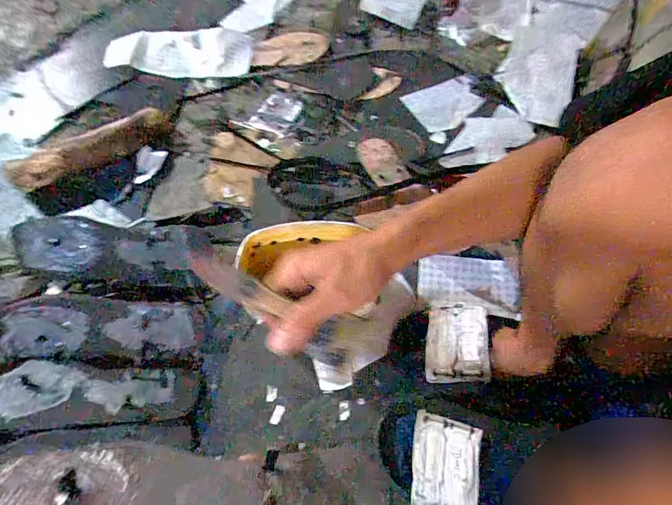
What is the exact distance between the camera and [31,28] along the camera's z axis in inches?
32.44

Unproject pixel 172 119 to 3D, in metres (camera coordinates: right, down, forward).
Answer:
(-0.299, -0.243, 0.719)

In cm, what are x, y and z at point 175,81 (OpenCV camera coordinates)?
(-32.1, -34.3, 79.0)

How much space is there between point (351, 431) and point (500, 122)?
61.8 cm

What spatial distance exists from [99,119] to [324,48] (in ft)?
1.508

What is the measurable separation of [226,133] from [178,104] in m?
0.110

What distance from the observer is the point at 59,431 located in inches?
17.98

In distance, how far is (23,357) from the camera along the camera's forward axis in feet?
1.680

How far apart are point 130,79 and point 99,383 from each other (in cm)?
58.9

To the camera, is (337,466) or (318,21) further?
(318,21)

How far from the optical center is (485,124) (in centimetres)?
75.6

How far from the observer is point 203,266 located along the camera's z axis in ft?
1.947

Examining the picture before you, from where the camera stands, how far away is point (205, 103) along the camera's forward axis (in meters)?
0.763

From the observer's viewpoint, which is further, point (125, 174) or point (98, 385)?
point (125, 174)

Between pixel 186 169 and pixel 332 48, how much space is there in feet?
1.326

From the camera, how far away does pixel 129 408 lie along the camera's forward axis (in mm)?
489

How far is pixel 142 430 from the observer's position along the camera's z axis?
0.483 metres

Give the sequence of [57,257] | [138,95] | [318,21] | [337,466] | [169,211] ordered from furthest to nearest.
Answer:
[318,21] → [138,95] → [169,211] → [57,257] → [337,466]

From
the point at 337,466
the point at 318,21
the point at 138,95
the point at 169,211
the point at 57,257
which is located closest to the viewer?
the point at 337,466

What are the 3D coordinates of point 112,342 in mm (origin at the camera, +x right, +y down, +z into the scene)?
(-305, 123, 533)

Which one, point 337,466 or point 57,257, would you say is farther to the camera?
point 57,257

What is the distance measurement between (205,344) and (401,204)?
37.4cm

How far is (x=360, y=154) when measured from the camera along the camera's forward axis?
27.58 inches
